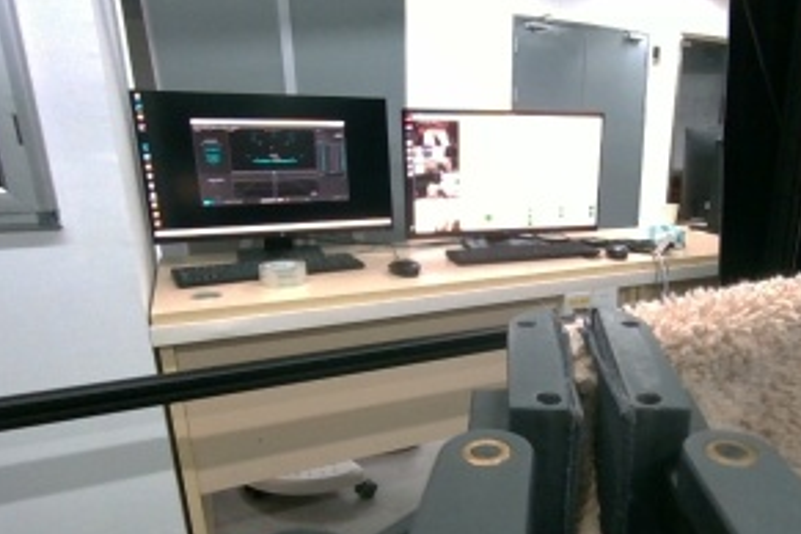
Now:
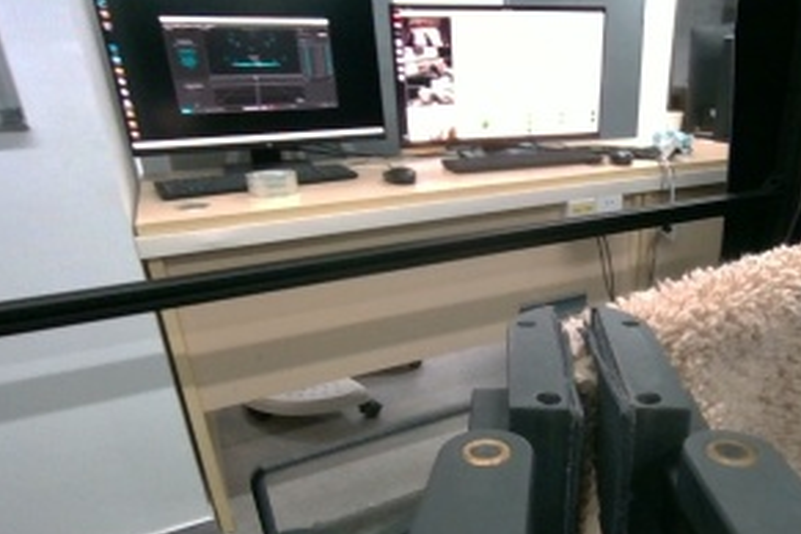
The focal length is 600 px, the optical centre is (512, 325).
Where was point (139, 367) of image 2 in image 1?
[141, 450]
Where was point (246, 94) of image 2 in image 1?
[264, 188]
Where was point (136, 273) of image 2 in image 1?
[148, 363]
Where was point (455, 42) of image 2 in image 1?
[462, 143]
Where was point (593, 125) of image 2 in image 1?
[591, 218]
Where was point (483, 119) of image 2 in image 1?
[486, 213]
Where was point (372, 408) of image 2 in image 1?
[369, 488]
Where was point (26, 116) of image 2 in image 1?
[60, 217]
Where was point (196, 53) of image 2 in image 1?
[221, 151]
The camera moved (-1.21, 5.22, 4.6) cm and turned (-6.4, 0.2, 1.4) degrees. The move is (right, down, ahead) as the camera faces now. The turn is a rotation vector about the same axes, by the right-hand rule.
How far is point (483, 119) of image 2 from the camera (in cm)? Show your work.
Same point in image 1: (486, 213)
Lens distortion: small
With the camera's turn undone = (486, 213) rotated by (6.4, -0.2, -1.4) degrees = (480, 143)
Disparity in y = 143 - 119 = 24 px
Pixels from centre = 143 - 325 = -182 px
Depth = (focal length * move down - pixels from centre * move ahead) / disparity = (600 * 5.22 - (-182) * 4.6) / 24 = (3132 - (-837.2)) / 24 = 3969.2 / 24 = 165.4 cm
